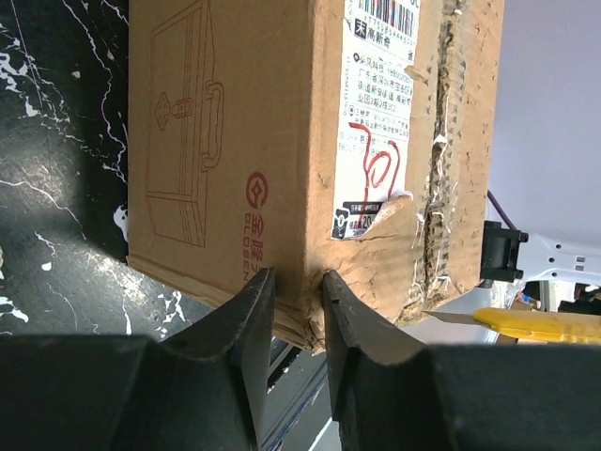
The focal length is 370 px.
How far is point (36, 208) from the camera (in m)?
0.23
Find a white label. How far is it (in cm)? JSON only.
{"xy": [380, 27], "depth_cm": 15.0}
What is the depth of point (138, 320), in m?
0.28
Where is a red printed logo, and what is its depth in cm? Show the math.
Pixel: (257, 190)
Edges: (257, 172), (257, 209)
Span in pixels = 209 - 172 = 37 px
True span ≈ 1.5 cm
Distance = focal length · true span / span in pixels = 370 · 1.5 / 37 = 15.0 cm
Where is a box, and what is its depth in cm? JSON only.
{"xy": [312, 135], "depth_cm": 12.9}
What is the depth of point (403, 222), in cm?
17.9
